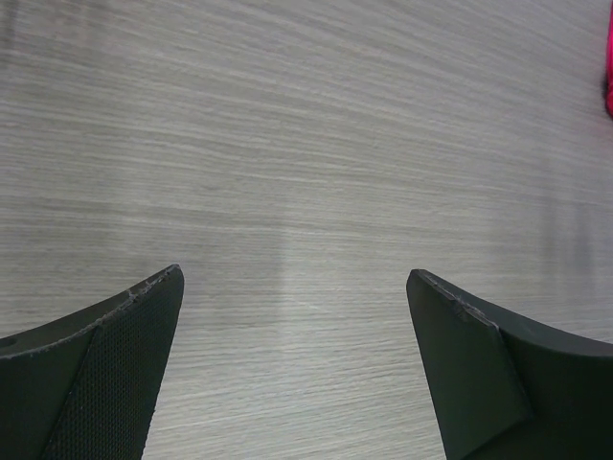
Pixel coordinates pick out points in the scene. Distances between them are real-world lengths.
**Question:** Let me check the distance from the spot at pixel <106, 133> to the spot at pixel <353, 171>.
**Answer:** 167 mm

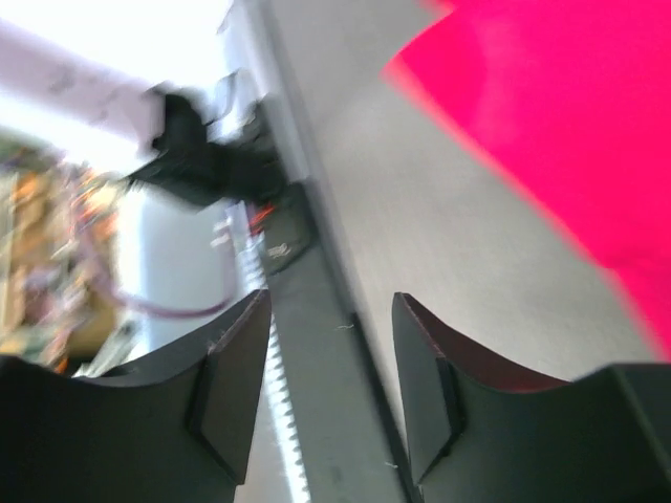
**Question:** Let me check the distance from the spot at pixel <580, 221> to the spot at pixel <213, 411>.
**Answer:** 206 mm

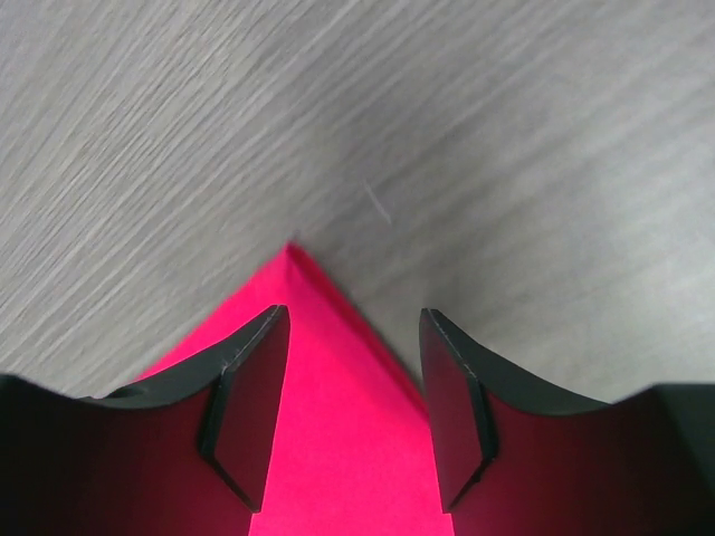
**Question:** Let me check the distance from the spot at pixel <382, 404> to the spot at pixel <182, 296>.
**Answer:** 95 mm

